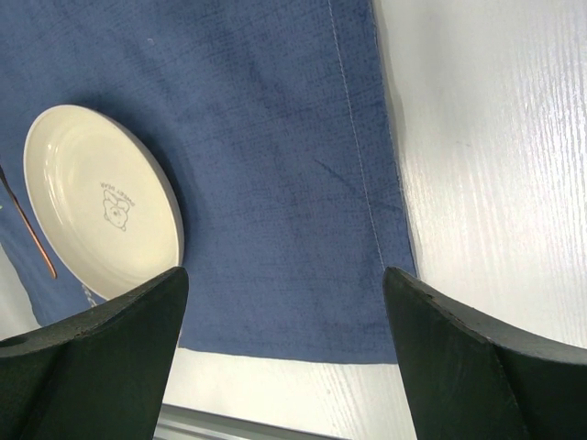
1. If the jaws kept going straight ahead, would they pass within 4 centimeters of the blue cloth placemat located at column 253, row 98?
Yes
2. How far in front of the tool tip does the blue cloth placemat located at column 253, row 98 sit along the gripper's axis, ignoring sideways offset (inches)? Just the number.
5.7
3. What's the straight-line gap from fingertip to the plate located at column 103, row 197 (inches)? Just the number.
10.9
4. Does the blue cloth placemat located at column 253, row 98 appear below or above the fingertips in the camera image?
Above
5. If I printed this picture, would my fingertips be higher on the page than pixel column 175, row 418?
Yes
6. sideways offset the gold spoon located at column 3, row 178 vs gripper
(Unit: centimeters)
left by 34.1
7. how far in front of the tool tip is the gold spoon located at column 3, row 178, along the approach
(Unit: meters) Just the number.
0.233
